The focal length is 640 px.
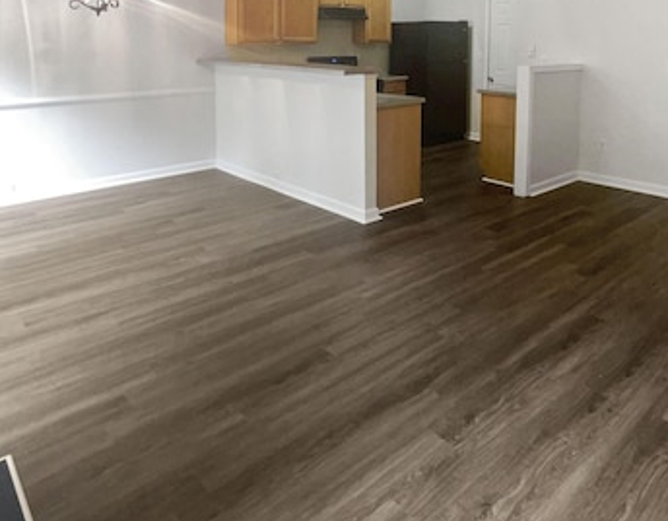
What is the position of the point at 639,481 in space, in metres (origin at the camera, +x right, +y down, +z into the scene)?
(1.08, 0.78, 2.15)

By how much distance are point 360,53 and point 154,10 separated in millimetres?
2807

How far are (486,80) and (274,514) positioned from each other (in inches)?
302

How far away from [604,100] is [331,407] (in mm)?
4903

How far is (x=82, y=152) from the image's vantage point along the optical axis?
669cm

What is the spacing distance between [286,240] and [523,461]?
3.00 m

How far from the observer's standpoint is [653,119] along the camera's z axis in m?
5.74

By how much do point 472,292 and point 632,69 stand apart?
3532 millimetres

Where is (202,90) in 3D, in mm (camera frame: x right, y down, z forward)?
(-1418, -1906, 7342)

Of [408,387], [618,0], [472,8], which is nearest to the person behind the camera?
[408,387]

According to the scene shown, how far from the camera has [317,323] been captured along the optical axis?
11.6 ft

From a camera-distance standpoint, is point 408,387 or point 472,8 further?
point 472,8

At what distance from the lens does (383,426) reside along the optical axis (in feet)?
8.47

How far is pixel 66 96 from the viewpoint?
647 centimetres

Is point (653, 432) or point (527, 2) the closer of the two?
point (653, 432)

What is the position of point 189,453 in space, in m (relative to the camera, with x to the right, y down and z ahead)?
(-0.52, 0.72, 2.52)

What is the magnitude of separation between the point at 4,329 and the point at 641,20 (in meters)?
5.68

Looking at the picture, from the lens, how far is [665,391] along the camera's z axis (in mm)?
2671

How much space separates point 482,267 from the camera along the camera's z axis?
4228 mm

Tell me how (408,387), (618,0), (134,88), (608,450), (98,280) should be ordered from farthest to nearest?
(134,88) → (618,0) → (98,280) → (408,387) → (608,450)

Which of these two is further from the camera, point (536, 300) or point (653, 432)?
point (536, 300)

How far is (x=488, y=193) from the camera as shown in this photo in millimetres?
6126

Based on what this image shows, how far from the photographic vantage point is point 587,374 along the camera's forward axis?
285 centimetres
